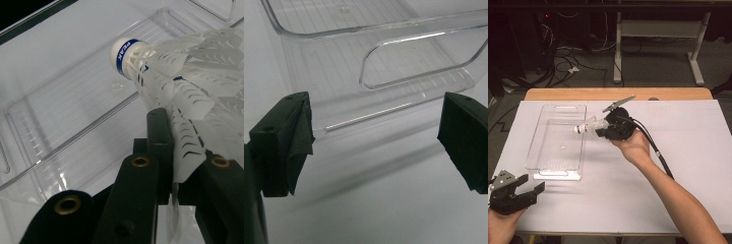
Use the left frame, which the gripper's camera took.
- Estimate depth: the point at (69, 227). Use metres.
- roughly 0.052 m
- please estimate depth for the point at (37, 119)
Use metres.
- roughly 0.273 m
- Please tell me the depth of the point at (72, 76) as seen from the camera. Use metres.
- roughly 0.291 m
